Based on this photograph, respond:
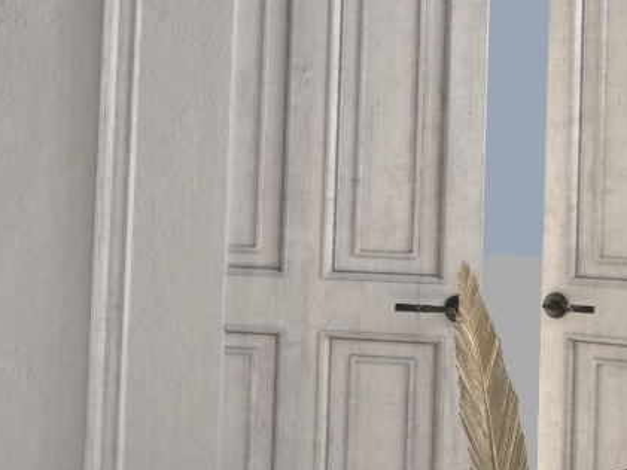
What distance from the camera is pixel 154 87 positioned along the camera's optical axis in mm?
4105

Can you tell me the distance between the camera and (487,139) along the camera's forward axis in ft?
148

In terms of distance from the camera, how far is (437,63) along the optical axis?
3872 millimetres

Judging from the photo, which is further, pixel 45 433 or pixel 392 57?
pixel 45 433

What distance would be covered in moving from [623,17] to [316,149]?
3.38 ft

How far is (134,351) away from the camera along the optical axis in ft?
13.5

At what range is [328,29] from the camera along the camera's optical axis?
3.95 m

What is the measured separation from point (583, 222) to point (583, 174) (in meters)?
0.15

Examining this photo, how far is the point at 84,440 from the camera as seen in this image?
418 cm

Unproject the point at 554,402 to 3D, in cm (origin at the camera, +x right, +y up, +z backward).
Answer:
(75, -52, -412)

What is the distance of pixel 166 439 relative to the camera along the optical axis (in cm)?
410

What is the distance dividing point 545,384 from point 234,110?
1294 mm

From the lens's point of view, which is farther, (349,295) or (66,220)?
(66,220)

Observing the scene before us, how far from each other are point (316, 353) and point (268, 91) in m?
0.81

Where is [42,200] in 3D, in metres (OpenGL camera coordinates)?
(-0.86, 0.11, -4.22)

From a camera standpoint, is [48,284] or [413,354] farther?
[48,284]

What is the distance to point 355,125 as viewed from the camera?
3.95m

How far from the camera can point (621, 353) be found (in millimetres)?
3994

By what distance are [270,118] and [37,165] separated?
0.78 meters

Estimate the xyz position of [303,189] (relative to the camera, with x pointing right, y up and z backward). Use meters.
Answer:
(-0.03, 0.14, -3.98)

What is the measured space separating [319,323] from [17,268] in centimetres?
101
